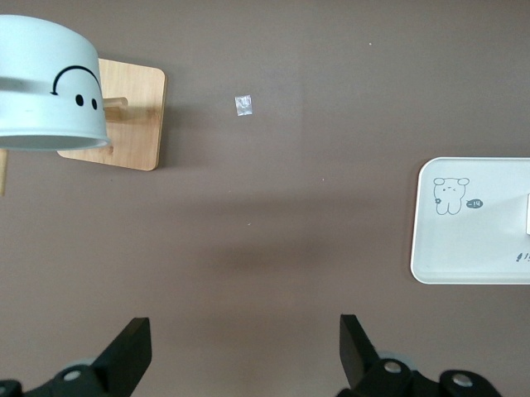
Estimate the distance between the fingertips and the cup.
Approximately 0.221 meters.
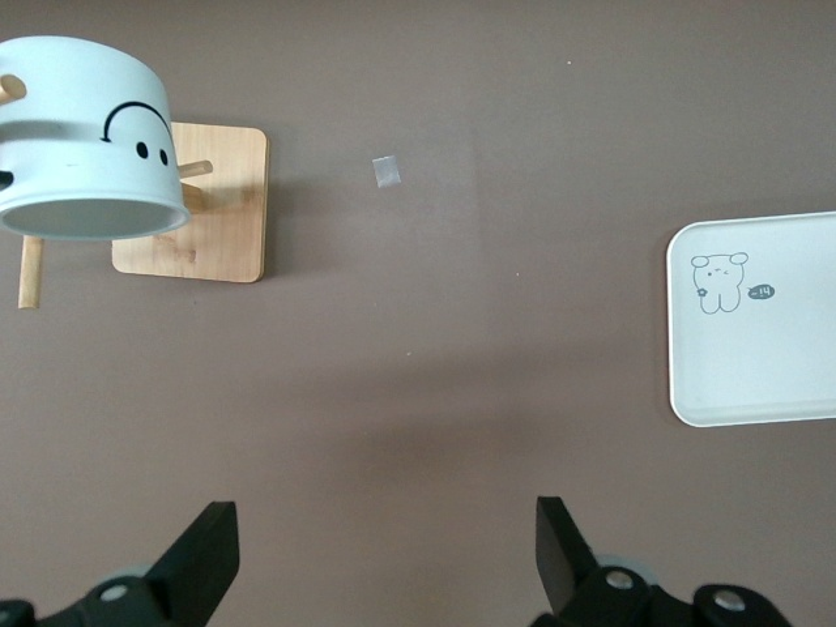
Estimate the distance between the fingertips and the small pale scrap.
Approximately 0.425 meters.
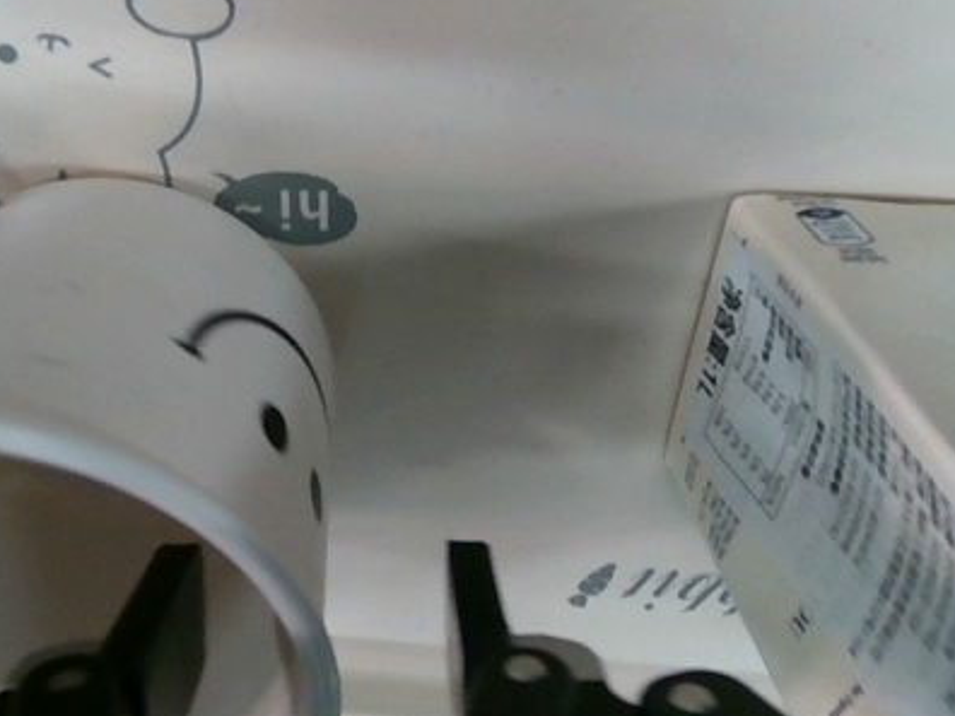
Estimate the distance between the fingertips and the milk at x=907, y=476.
Approximately 0.096 meters.
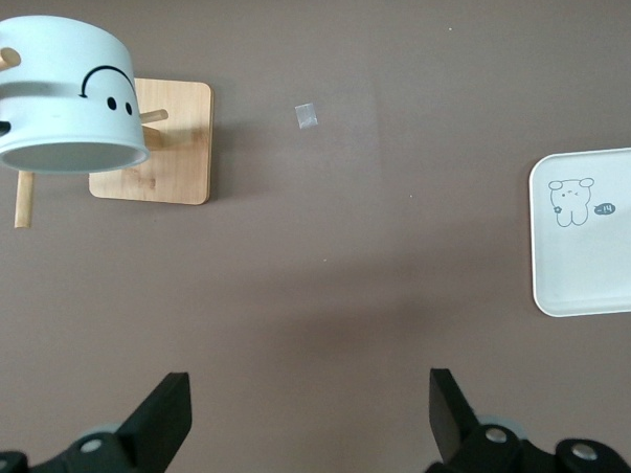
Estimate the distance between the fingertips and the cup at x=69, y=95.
Approximately 0.237 meters.
